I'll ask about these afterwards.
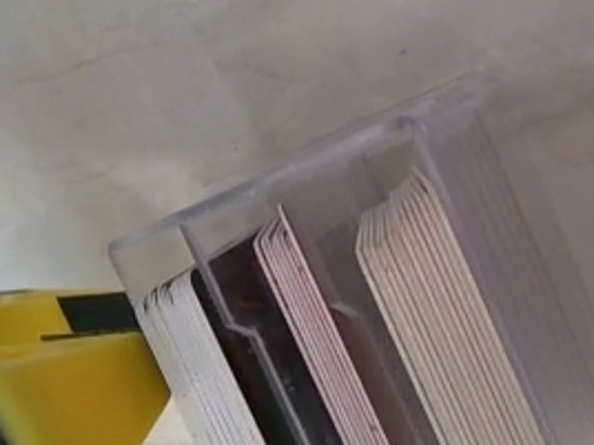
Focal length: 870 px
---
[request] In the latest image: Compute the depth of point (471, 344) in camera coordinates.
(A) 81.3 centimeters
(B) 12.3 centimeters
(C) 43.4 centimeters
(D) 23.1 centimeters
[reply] B
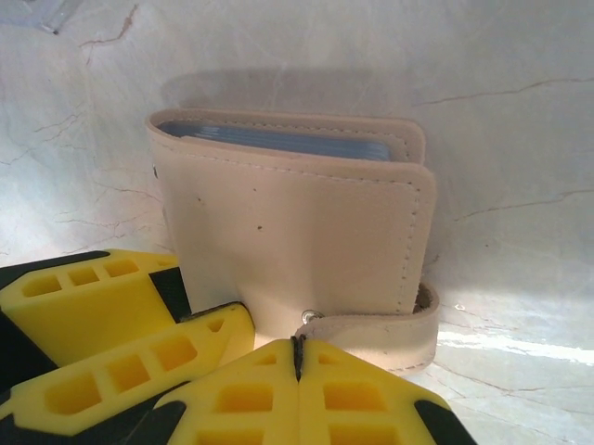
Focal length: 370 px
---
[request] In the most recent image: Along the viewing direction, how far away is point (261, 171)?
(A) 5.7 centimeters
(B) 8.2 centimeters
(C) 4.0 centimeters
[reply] B
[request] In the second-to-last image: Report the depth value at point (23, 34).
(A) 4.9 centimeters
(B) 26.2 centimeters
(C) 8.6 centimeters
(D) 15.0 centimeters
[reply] B
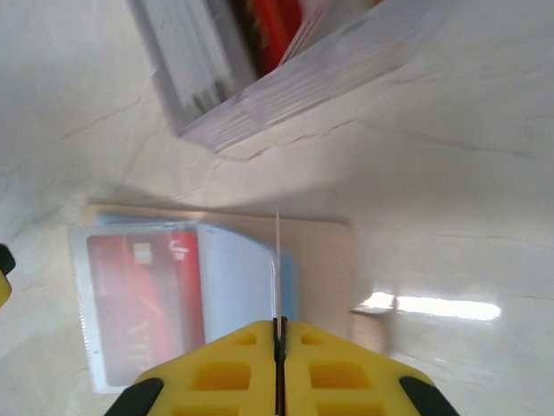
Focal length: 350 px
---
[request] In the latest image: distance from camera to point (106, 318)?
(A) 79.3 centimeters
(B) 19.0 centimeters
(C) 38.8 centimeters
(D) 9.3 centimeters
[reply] B
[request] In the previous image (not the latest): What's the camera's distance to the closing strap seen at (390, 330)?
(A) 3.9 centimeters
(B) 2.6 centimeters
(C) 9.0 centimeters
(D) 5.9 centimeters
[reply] C
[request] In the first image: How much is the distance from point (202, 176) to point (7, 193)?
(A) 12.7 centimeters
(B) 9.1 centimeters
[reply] B
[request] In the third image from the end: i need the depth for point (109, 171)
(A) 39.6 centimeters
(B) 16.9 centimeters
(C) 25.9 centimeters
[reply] C
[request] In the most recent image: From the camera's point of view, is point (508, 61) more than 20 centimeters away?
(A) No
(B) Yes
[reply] A
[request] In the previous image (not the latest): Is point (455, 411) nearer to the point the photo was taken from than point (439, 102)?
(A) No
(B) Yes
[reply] A
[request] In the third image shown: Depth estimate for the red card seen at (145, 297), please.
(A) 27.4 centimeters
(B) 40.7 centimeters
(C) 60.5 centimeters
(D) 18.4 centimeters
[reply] D
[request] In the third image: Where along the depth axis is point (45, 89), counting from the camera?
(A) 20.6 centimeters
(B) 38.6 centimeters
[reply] A
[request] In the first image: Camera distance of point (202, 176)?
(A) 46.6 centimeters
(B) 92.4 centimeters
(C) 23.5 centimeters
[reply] C
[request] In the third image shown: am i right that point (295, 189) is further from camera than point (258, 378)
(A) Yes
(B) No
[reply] A
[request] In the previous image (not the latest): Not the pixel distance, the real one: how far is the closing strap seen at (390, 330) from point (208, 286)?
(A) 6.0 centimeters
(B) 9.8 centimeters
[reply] A
